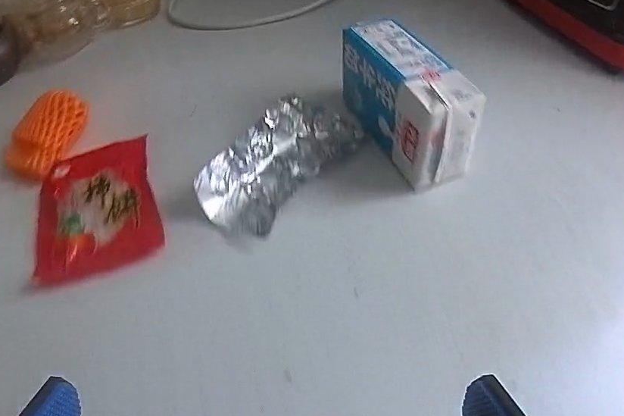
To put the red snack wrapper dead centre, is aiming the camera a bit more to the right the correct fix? No.
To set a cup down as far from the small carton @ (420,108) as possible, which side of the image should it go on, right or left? Left.
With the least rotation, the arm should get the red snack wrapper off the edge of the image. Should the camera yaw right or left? Right.
